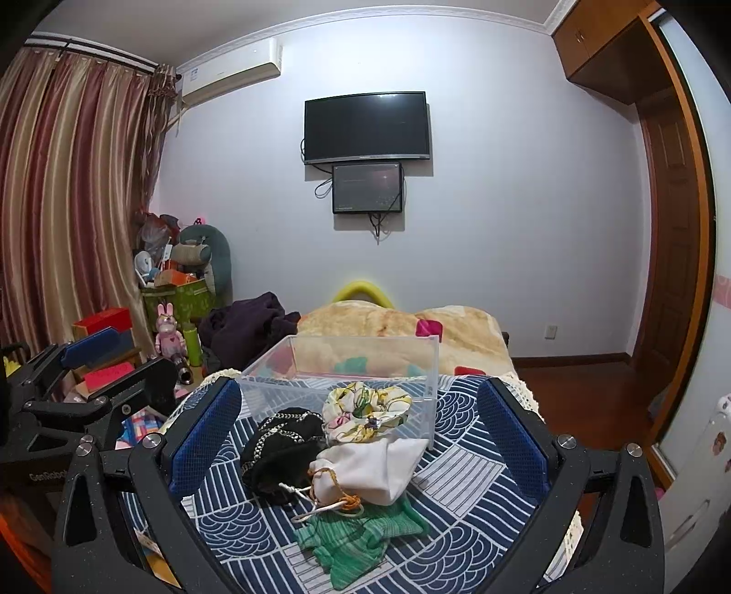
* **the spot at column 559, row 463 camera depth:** 0.06 m.
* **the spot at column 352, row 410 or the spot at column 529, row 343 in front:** The spot at column 352, row 410.
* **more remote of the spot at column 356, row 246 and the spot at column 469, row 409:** The spot at column 356, row 246.
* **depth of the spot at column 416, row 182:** 1.48 m.
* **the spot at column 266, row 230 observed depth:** 1.71 m.
